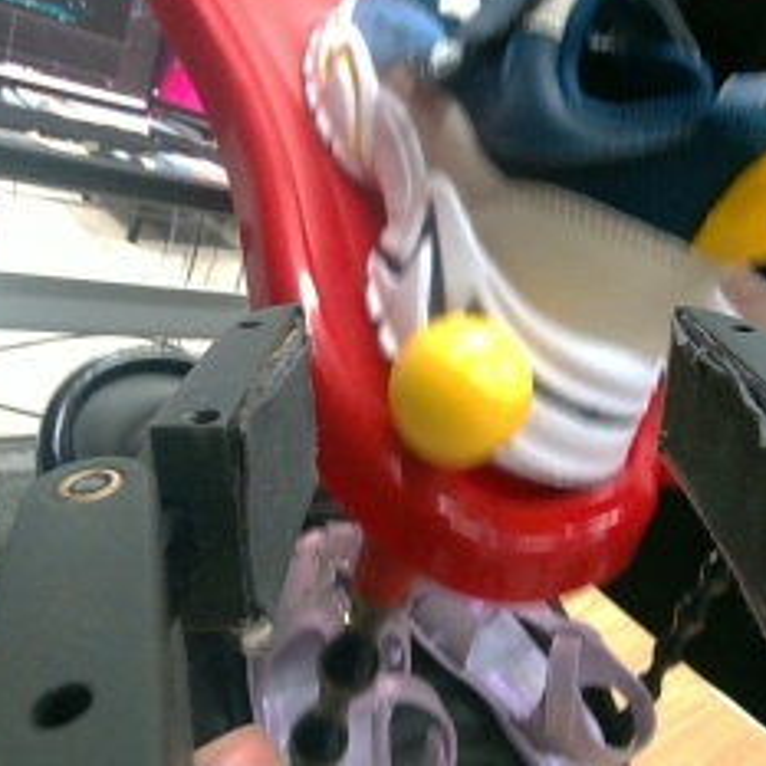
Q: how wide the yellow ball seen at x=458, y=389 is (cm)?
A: 3.3 cm
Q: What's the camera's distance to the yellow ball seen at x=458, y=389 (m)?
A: 0.148 m
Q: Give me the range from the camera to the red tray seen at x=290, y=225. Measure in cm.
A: 19.3 cm
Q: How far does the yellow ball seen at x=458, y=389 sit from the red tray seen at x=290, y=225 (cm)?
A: 7.7 cm
